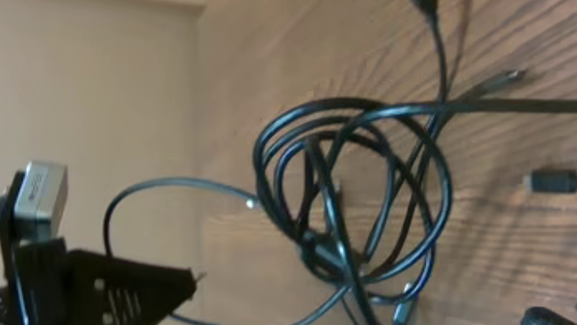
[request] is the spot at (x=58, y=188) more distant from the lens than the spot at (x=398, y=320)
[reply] no
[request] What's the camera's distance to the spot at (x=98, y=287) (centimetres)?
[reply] 31.1 centimeters
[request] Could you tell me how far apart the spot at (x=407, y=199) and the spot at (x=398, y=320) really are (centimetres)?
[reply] 9.3 centimeters
